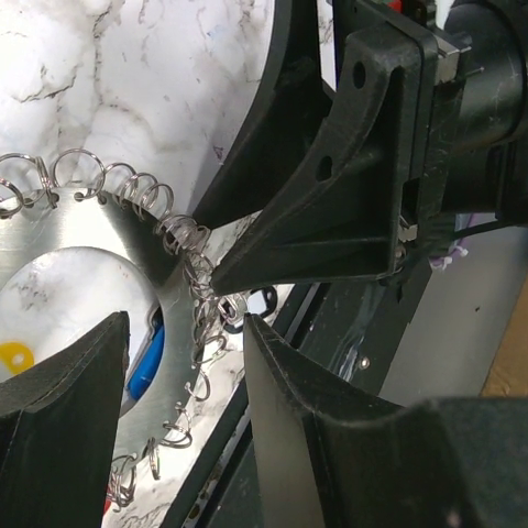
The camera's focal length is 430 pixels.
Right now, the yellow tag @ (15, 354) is 8.6 cm from the gripper tips.
